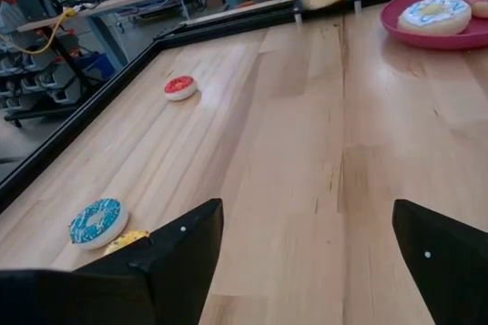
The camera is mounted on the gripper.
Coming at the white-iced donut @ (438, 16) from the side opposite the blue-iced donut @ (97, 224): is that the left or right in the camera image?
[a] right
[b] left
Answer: [a] right
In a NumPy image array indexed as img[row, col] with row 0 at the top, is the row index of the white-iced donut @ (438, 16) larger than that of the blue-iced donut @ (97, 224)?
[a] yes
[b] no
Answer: [b] no
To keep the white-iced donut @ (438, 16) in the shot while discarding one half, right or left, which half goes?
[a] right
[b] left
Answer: [b] left
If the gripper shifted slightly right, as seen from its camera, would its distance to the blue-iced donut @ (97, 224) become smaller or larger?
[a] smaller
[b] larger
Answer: [b] larger
